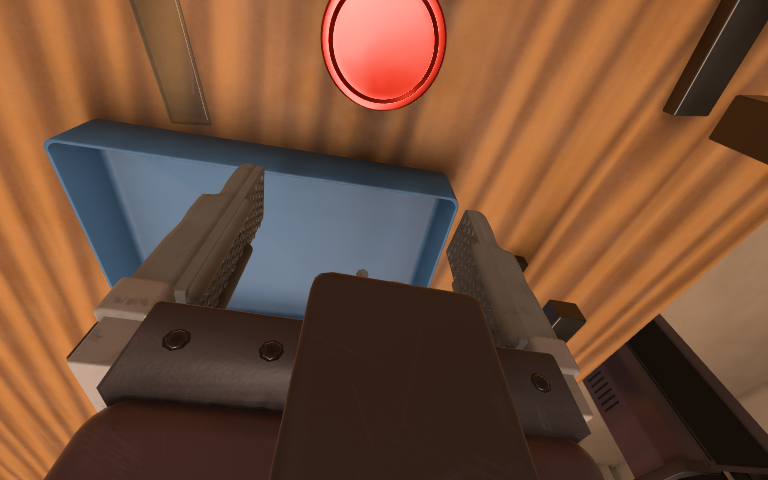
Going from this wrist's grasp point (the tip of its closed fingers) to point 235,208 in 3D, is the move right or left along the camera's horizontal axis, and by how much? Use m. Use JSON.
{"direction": "left", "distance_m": 0.043}

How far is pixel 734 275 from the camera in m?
1.506

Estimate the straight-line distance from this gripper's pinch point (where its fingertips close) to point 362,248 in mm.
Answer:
188

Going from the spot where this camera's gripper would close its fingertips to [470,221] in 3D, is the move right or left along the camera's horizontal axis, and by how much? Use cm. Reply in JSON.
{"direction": "right", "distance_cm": 5.0}

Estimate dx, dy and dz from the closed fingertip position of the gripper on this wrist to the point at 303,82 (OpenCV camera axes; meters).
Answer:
(-0.052, -0.107, 0.089)

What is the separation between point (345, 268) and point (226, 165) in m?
0.169

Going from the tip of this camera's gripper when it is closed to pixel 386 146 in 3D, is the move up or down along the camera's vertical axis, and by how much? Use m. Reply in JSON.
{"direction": "up", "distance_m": 0.068}

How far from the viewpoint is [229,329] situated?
0.066 m

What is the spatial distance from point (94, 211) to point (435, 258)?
294 mm

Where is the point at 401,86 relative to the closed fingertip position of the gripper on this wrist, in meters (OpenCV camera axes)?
(0.021, -0.084, 0.047)

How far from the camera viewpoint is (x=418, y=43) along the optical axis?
191 millimetres

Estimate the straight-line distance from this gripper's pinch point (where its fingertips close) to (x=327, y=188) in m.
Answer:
0.152

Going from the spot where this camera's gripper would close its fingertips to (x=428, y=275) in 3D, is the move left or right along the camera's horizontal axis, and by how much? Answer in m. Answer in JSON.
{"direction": "right", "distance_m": 0.053}

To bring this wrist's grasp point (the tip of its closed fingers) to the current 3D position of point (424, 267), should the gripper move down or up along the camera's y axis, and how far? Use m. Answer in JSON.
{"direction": "down", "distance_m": 0.041}

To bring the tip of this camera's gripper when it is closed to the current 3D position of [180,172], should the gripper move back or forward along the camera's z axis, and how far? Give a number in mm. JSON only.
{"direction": "forward", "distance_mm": 128}

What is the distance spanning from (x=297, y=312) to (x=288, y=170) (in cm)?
21.8

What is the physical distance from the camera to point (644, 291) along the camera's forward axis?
401 mm

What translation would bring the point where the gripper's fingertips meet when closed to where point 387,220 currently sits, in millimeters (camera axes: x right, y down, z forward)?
(13, -6, 165)

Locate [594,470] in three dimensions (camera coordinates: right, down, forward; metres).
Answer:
(0.040, 0.044, 0.062)

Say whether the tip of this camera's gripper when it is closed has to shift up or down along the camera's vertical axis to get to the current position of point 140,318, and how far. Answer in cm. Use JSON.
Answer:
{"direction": "down", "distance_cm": 3.1}
